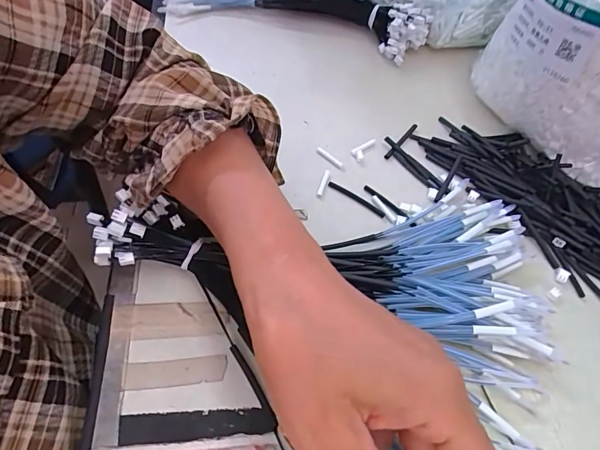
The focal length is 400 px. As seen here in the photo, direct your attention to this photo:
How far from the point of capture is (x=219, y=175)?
200 millimetres

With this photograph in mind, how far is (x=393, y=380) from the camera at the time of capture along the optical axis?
144 mm

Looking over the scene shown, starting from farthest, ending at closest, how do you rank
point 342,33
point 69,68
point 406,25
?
point 342,33
point 406,25
point 69,68

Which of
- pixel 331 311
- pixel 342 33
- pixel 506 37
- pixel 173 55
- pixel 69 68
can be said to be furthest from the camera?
pixel 342 33

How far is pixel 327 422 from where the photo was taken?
0.142 metres

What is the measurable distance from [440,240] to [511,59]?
0.549ft

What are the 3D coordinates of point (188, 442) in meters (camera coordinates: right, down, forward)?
(-0.058, 0.113, 0.210)

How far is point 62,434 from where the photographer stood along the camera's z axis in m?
0.204

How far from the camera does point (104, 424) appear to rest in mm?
210

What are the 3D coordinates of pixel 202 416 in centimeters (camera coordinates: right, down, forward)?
(-5.3, 10.3, 21.8)

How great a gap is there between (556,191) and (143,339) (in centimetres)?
30.8

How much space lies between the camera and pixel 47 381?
20.0 cm

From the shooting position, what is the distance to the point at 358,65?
1.389ft

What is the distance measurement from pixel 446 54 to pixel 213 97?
0.293 m

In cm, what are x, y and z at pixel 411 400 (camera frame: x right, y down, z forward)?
(4.0, 6.3, 14.3)

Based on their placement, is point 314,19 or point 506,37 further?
point 314,19

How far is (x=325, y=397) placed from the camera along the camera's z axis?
14.1cm

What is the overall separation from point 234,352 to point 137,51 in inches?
7.32

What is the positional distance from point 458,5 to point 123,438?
458mm

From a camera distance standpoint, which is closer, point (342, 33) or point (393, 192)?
point (393, 192)

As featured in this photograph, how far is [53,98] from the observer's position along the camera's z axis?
0.721 ft

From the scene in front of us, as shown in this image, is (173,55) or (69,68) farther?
(173,55)

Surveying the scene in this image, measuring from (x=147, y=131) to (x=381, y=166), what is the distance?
18.3 cm
